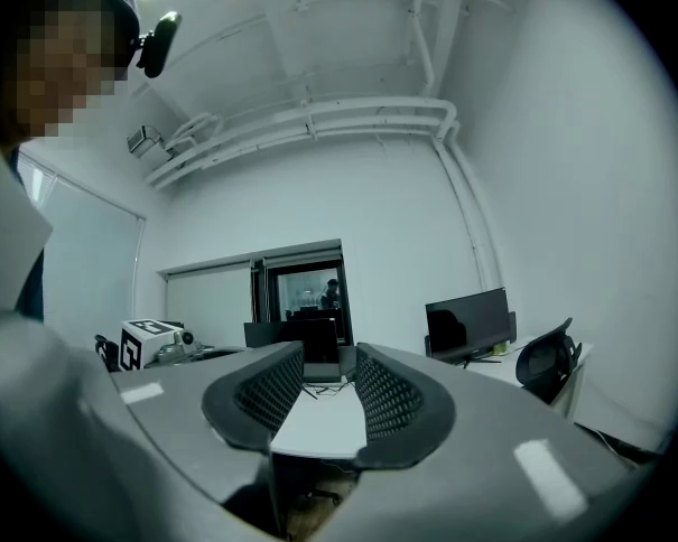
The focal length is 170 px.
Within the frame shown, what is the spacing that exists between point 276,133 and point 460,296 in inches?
81.52

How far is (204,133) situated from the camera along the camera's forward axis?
1208 millimetres

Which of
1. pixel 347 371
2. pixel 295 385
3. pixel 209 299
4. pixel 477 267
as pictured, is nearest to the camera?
pixel 295 385

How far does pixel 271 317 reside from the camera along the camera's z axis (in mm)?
1424

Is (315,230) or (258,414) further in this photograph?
(315,230)

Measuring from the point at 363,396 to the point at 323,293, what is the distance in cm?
137.1

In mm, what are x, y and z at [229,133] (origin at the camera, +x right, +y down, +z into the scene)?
(-962, -1214, 1072)

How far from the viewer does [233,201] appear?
144.5 cm

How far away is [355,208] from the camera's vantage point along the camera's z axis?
133.0 cm

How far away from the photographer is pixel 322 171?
1420 millimetres

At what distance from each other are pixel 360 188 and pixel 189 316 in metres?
2.138

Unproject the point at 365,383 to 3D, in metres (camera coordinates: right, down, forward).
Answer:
(0.018, 0.072, 0.097)

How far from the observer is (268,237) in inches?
52.66

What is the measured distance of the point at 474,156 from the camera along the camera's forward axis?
1.232 metres

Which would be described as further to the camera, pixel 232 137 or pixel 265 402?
pixel 232 137

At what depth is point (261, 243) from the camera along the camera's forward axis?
1.334 meters

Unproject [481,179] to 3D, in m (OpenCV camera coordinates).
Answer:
(1.356, -0.850, 1.219)

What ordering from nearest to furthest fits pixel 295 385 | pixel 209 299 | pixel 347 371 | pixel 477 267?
1. pixel 295 385
2. pixel 347 371
3. pixel 477 267
4. pixel 209 299

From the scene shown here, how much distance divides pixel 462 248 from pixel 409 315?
71.2 centimetres

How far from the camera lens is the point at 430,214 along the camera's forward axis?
128.4 cm

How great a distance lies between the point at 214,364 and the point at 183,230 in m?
2.232

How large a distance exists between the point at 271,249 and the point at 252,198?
1.921ft

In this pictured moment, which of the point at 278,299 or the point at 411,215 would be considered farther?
the point at 278,299
